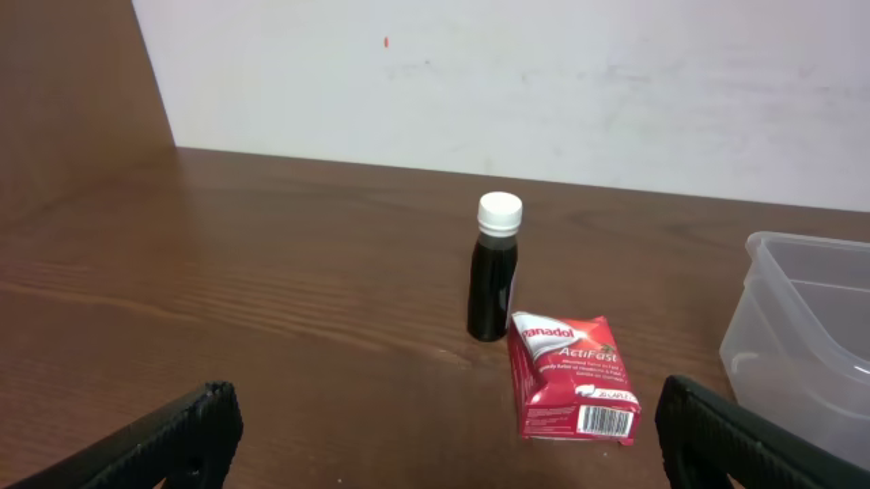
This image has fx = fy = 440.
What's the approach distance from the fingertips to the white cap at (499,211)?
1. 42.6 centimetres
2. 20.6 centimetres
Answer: 2
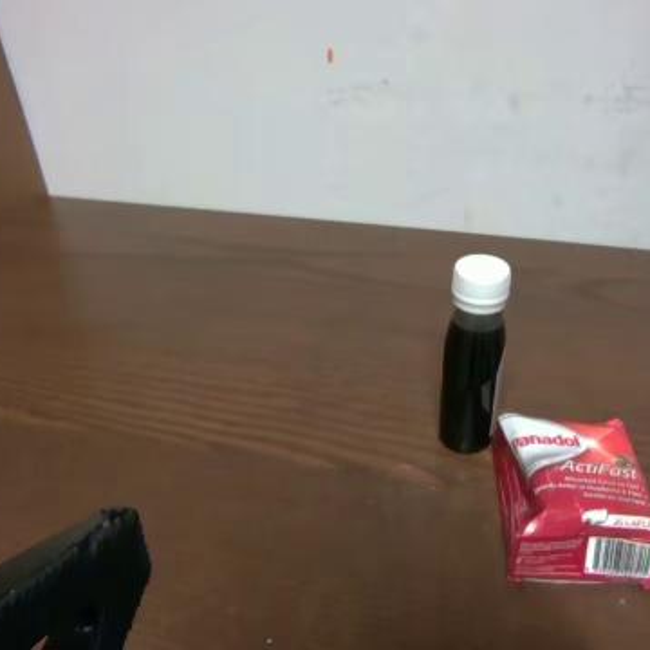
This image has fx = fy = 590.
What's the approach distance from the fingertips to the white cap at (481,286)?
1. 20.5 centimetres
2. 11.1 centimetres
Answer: 1
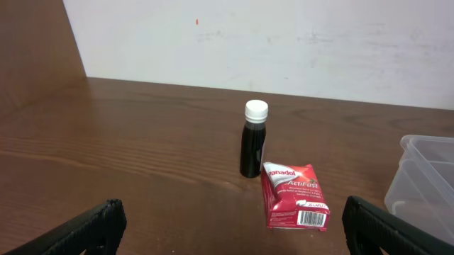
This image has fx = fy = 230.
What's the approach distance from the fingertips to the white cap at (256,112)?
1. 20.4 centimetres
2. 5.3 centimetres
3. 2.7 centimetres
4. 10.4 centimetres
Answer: 1
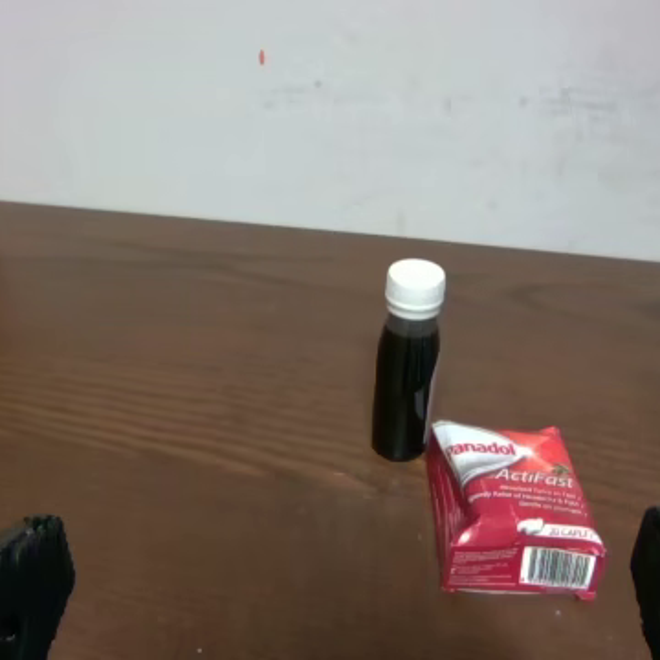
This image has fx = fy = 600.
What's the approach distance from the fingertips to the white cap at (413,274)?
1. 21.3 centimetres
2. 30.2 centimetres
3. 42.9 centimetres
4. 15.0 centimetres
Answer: 1
